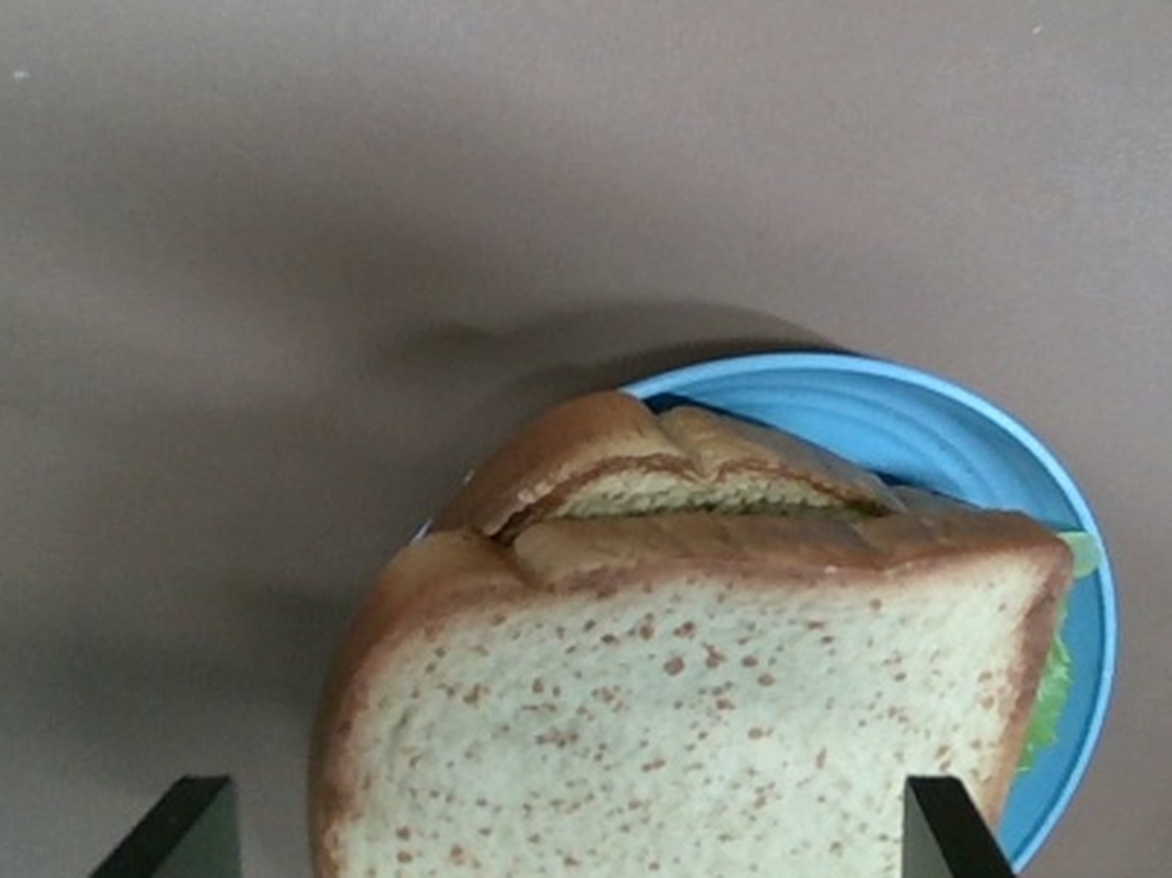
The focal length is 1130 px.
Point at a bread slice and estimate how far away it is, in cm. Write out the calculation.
Pixel: (620, 745)
Endpoints: (311, 784), (1014, 763)
Apparent size = sqrt((1014 - 311)**2 + (784 - 763)**2) = 703 px
Actual size ~ 14.6 cm
Depth = focal length * actual size / apparent size = 1130 * 14.6 / 703 = 23.5 cm
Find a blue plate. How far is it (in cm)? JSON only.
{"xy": [900, 420], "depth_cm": 26.4}
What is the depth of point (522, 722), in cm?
21.0
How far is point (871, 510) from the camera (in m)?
0.24
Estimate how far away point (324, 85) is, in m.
0.22
